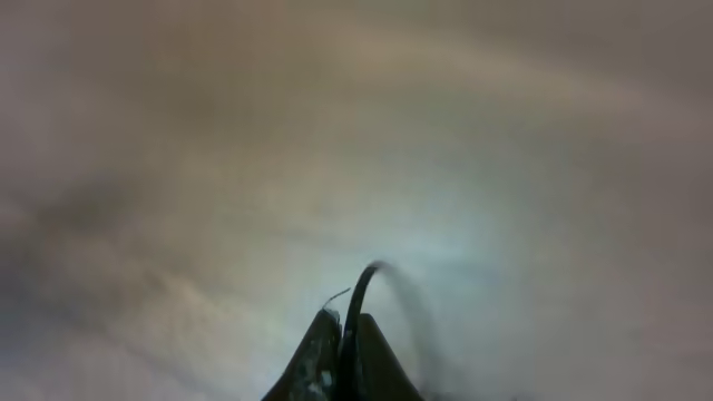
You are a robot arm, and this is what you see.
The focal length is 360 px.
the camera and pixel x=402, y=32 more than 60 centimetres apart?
no

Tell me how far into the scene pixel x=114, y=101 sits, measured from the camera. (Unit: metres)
approx. 0.460 metres

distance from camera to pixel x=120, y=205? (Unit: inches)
approx. 16.2 inches

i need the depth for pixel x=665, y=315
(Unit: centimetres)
approx. 32.6 centimetres

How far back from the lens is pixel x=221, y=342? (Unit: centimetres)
approx. 35.3 centimetres

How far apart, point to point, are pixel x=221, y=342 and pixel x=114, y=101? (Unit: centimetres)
approx. 33.6 centimetres

